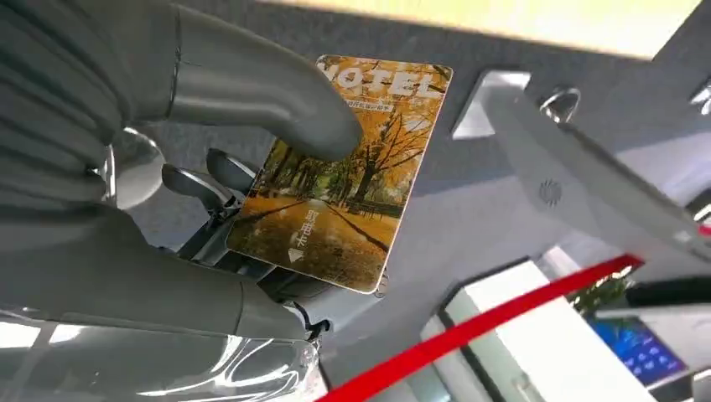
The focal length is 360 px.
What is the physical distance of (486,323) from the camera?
0.863 meters

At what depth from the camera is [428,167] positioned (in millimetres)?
1793

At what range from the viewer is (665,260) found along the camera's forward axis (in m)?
1.045
